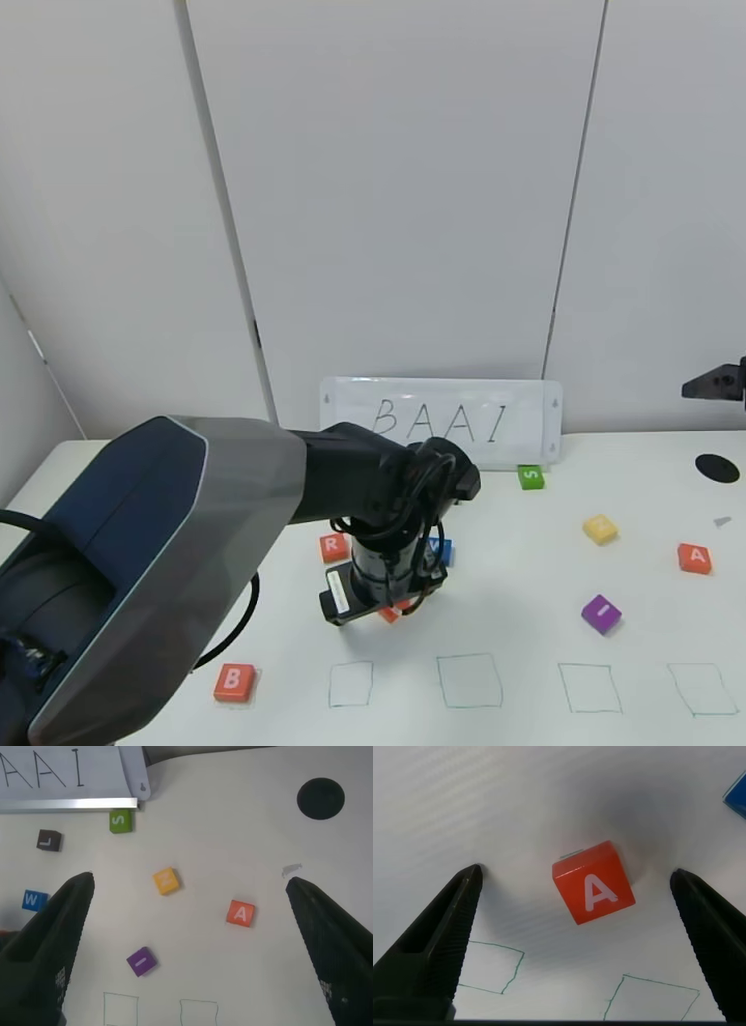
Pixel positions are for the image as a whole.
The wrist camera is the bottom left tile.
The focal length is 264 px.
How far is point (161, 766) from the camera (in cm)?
39.7
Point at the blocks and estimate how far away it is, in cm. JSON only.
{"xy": [241, 914], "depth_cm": 33.9}
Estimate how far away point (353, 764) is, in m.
0.35
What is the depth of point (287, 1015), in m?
0.33
